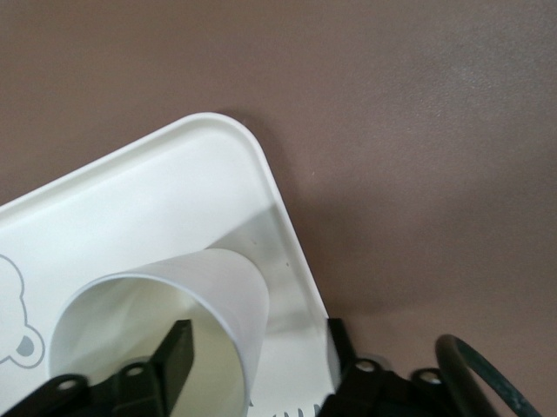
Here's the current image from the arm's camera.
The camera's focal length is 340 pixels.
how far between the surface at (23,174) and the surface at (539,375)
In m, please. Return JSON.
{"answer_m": 0.322}
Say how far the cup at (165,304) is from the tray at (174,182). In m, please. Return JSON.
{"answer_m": 0.069}
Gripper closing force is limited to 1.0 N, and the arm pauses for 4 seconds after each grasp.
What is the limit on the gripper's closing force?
The closing force is limited to 1.0 N.
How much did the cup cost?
Can't tell from the photo.
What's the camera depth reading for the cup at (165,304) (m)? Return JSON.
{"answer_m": 0.185}
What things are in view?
White cup, white tray, black gripper, dark cable, brown surface.
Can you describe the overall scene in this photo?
A white tray with rounded corners and a printed cartoon outline rests on a plain brown surface, with a white cup lying on its side on it. Black gripper parts reach in from the bottom edge, and a dark cable curves in at the lower right.
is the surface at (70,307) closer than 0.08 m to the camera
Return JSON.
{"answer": false}
